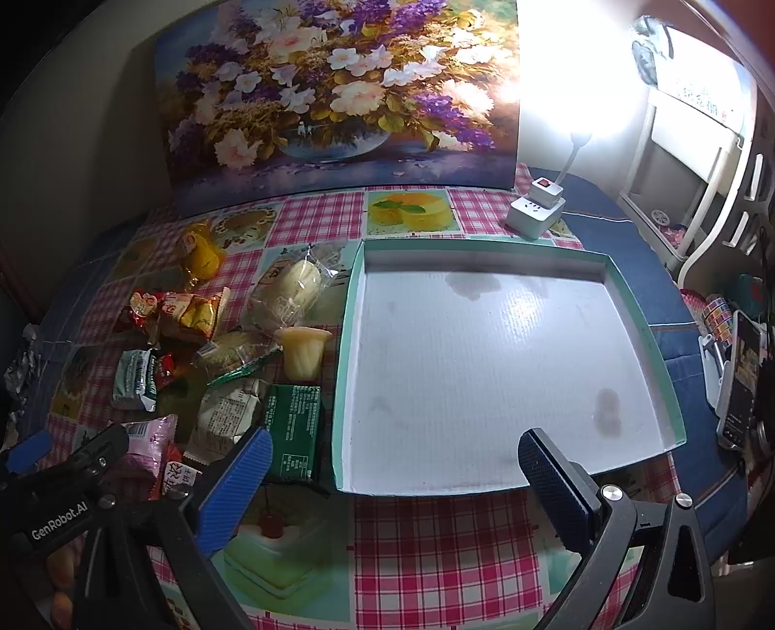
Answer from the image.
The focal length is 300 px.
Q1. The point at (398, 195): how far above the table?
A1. about 0mm

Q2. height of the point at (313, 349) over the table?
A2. about 28mm

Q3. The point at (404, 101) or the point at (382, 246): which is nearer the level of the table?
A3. the point at (382, 246)

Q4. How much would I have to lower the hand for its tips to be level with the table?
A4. about 84mm

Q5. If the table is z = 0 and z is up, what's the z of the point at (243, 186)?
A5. about 31mm

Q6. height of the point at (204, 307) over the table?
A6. about 30mm

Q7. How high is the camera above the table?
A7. about 211mm

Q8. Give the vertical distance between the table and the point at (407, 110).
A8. about 118mm

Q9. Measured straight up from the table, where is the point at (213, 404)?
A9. about 19mm

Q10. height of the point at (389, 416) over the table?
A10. about 0mm

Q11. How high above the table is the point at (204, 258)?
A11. about 30mm

